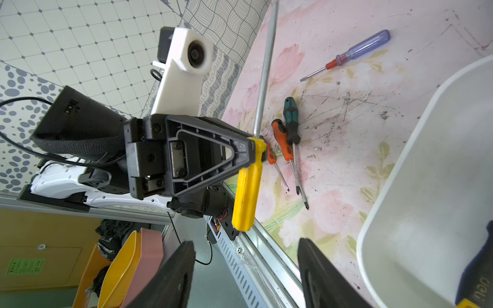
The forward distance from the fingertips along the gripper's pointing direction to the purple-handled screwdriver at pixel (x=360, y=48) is 29.6 centimetres.
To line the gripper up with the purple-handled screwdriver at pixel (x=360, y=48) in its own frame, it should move 20.9 centimetres to the right and 10.3 centimetres up.
